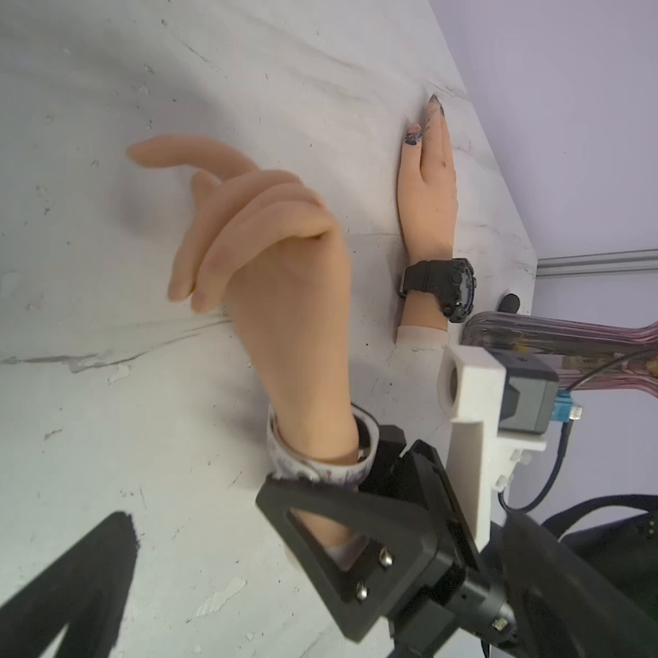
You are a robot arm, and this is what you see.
The left-right offset of the chunky black rubber watch with respect to the end effector is 10.4 cm right.
Measured along the approach axis, the fingertips are short of the chunky black rubber watch by 24.2 cm.
